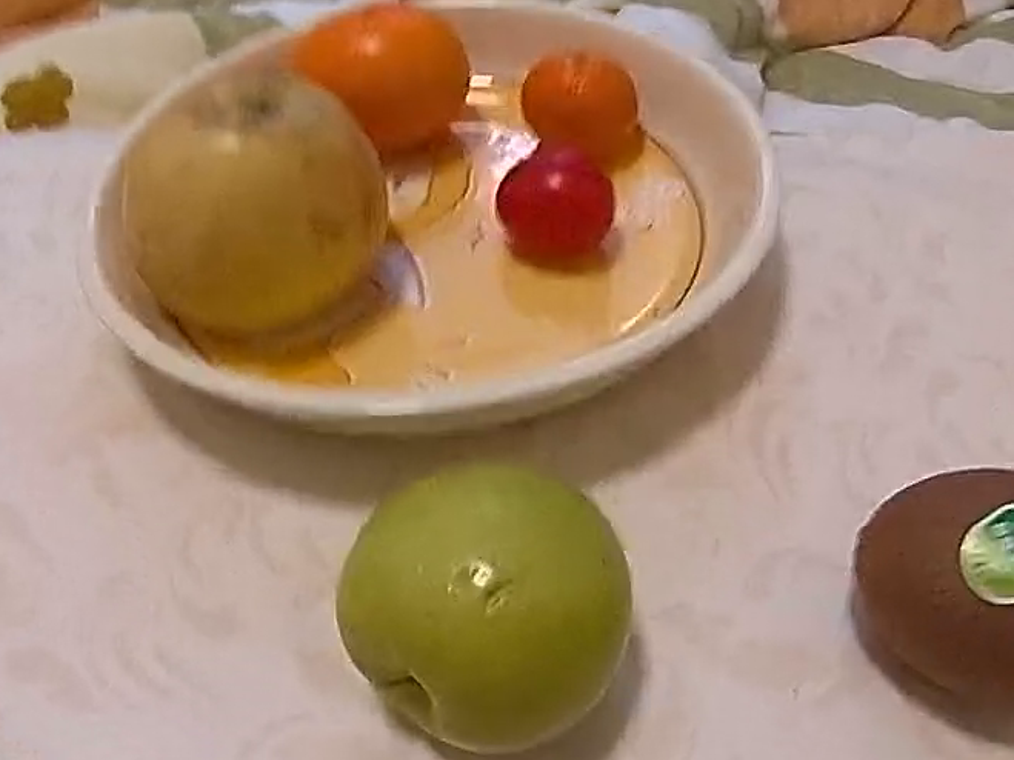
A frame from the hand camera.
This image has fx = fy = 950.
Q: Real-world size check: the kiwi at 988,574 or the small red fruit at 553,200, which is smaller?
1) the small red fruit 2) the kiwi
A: 1) the small red fruit
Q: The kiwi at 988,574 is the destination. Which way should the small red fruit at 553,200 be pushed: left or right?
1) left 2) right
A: 2) right
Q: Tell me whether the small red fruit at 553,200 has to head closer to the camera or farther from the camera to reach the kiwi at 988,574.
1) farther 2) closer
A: 2) closer
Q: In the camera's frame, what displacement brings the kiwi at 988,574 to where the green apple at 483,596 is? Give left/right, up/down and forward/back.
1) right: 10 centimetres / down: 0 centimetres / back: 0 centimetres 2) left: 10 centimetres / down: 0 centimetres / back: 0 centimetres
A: 2) left: 10 centimetres / down: 0 centimetres / back: 0 centimetres
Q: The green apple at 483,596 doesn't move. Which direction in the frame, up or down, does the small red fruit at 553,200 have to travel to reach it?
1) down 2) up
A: 1) down
